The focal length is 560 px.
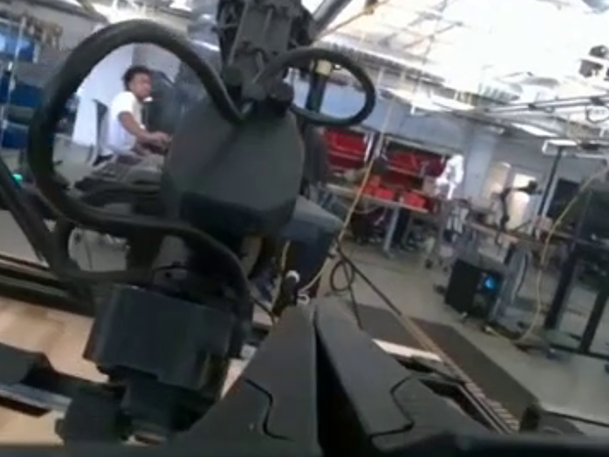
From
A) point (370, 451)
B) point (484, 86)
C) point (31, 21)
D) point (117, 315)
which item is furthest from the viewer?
point (484, 86)

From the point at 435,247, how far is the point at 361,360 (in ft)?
16.010

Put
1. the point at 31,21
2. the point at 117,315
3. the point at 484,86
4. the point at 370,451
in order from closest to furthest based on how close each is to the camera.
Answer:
the point at 370,451
the point at 117,315
the point at 31,21
the point at 484,86

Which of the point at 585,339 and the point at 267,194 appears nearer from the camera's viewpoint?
the point at 267,194

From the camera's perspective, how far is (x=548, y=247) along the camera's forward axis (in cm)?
465.2

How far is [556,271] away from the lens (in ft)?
15.162

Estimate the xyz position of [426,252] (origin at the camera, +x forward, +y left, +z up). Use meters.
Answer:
(4.848, -1.030, -0.206)

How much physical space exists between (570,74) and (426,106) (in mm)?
1161

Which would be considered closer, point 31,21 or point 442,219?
point 31,21

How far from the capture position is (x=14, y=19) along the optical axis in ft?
13.501

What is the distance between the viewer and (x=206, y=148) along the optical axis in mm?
245

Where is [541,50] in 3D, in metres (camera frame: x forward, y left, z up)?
(4.689, -1.902, 1.441)

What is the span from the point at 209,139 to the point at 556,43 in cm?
508.4

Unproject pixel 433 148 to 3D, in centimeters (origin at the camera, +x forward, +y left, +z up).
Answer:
(478.2, -106.9, 67.5)

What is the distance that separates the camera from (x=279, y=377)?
0.073 metres

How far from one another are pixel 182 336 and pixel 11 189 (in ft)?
1.804

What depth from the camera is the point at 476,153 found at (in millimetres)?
4802

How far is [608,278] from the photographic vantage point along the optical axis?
4.544m

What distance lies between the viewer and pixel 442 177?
480.6 cm

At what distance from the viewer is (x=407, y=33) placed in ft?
15.227

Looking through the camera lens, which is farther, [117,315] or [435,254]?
[435,254]

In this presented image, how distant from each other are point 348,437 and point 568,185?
16.629ft

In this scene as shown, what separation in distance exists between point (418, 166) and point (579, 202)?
127.6cm
